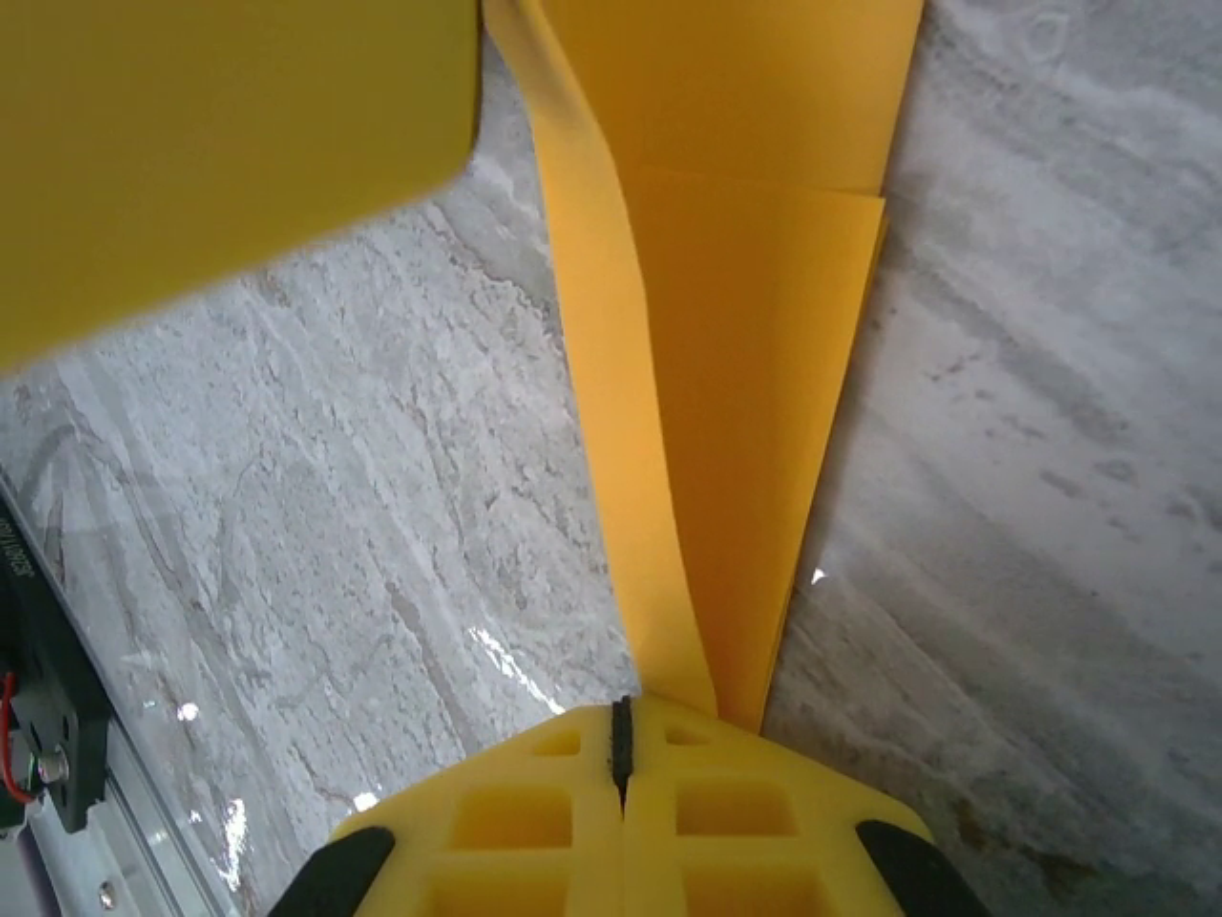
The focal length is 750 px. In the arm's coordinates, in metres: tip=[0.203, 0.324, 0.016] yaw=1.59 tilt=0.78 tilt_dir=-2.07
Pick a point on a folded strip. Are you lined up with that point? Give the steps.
Folded strip: pixel (755, 383)
Where the gripper would land if lowered vertically: (645, 728)
Offset right in the image ~ 0.019 m
Offset up in the image ~ 0.045 m
Image right, in the arm's axes = (cos(yaw), sin(yaw)) = (cos(1.59), sin(1.59)) = (-0.019, 1.000)
Image up, in the arm's axes = (-sin(yaw), cos(yaw)) = (-1.000, -0.019)
Move = offset right * image right + offset up * image up = 0.019 * (-0.019, 1.000) + 0.045 * (-1.000, -0.019) = (-0.045, 0.018) m
Goal = tip + move = (0.203, 0.324) + (-0.045, 0.018) = (0.158, 0.342) m
Length of the move = sqrt((-0.045)**2 + 0.018**2) = 0.048 m
Lined up (within 0.02 m)? 0.048 >= 0.02, so no
